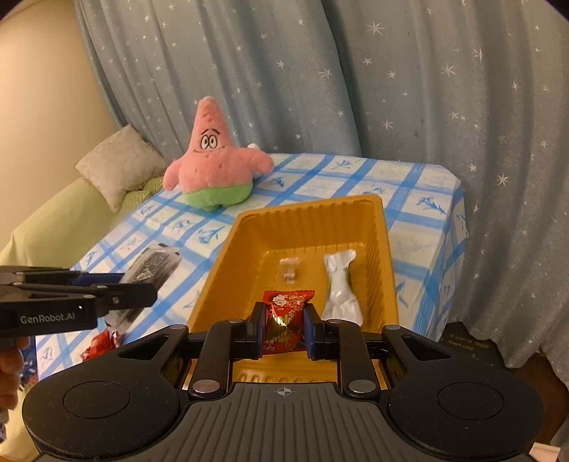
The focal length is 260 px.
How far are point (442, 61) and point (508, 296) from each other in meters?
0.730

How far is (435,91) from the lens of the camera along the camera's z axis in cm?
43.6

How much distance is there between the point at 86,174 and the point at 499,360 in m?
2.192

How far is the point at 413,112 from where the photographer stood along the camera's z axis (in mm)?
525

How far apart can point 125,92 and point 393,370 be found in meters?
1.712

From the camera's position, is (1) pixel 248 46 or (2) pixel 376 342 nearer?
(2) pixel 376 342

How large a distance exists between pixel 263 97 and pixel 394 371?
867mm

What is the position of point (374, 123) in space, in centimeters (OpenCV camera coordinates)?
(23.9, -32.3, 62.3)

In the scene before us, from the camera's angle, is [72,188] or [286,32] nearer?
[286,32]

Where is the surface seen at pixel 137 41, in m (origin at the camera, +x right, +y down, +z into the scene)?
(-0.677, -0.948, 0.814)

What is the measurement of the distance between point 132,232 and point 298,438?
2.430ft

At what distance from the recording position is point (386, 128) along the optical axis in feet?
2.007

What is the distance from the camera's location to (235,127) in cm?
87.6

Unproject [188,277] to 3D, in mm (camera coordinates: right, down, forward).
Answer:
(-166, 55, 440)

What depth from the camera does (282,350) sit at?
0.131m

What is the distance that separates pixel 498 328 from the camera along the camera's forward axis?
28.77 inches

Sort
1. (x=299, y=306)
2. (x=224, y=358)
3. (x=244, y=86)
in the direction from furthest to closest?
(x=244, y=86), (x=299, y=306), (x=224, y=358)

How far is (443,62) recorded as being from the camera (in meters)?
0.380

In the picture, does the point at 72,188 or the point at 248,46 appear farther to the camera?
the point at 72,188

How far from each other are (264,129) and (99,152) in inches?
40.92

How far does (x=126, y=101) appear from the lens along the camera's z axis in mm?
1200

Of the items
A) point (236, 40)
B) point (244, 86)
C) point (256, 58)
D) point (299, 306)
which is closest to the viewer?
point (299, 306)

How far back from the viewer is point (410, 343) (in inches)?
3.16
